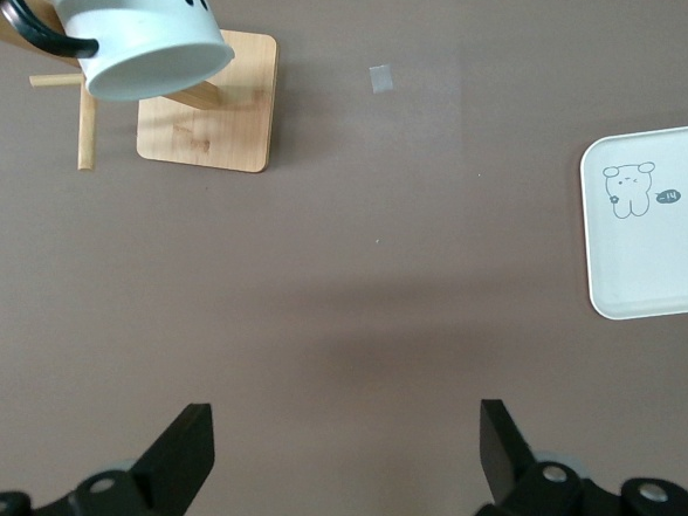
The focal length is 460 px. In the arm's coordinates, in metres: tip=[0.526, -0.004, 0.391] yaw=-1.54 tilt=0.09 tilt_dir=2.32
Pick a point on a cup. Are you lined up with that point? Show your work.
Cup: pixel (133, 12)
Where the gripper would land: (391, 244)
Error right in the picture ≈ -0.133 m
Error up in the picture ≈ 0.179 m
Picture right, in the arm's axes = (cos(yaw), sin(yaw)) = (cos(-1.54), sin(-1.54)) = (0.031, -1.000)
Picture up, in the arm's axes = (-sin(yaw), cos(yaw)) = (1.000, 0.031)
Move = error right · picture right + error up · picture up = -0.133 · (0.031, -1.000) + 0.179 · (1.000, 0.031) = (0.175, 0.139) m
Target = tip + move = (0.526, -0.004) + (0.175, 0.139) = (0.701, 0.135) m
Length of the move = √(0.175² + 0.139²) = 0.223 m
Lined up (within 0.02 m)? 0.223 ≥ 0.02, so no
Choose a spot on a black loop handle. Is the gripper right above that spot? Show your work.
Black loop handle: pixel (61, 45)
Where the gripper would land: (391, 244)
Error right in the picture ≈ -0.164 m
Error up in the picture ≈ 0.157 m
Picture right, in the arm's axes = (cos(yaw), sin(yaw)) = (cos(-1.54), sin(-1.54)) = (0.031, -1.000)
Picture up, in the arm's axes = (-sin(yaw), cos(yaw)) = (1.000, 0.031)
Move = error right · picture right + error up · picture up = -0.164 · (0.031, -1.000) + 0.157 · (1.000, 0.031) = (0.152, 0.169) m
Target = tip + move = (0.526, -0.004) + (0.152, 0.169) = (0.678, 0.165) m
Length of the move = √(0.152² + 0.169²) = 0.227 m
Lined up (within 0.02 m)? 0.227 ≥ 0.02, so no
